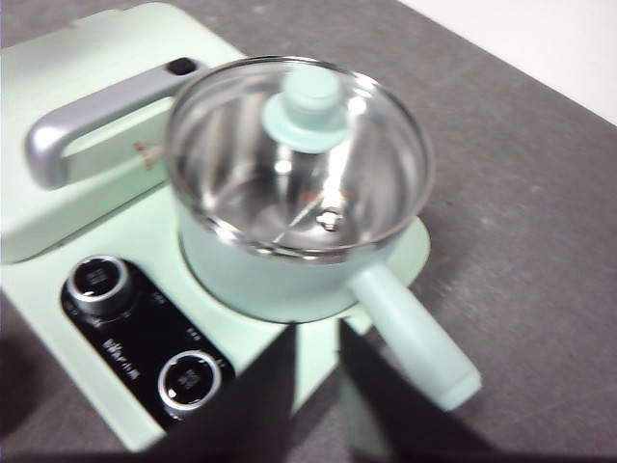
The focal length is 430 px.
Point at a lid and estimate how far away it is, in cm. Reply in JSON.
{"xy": [268, 183], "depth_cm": 30.3}
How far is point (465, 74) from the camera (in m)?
0.589
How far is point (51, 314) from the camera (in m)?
0.265
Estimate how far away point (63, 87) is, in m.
0.330
